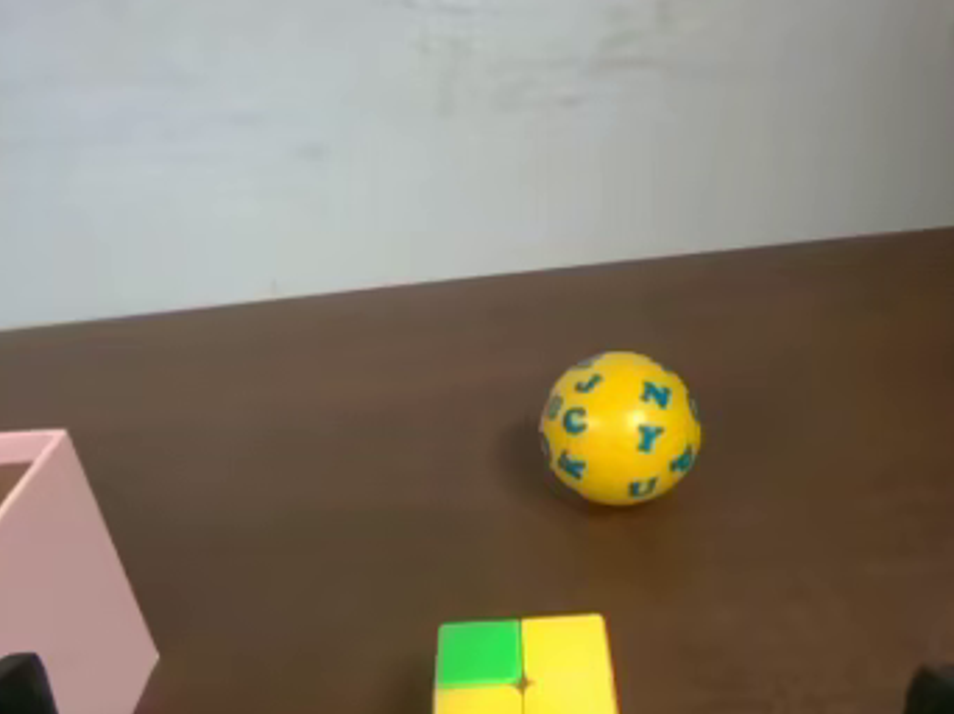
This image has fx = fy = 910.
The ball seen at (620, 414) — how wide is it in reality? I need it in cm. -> about 6.4 centimetres
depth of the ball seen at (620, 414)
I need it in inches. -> about 14.0 inches
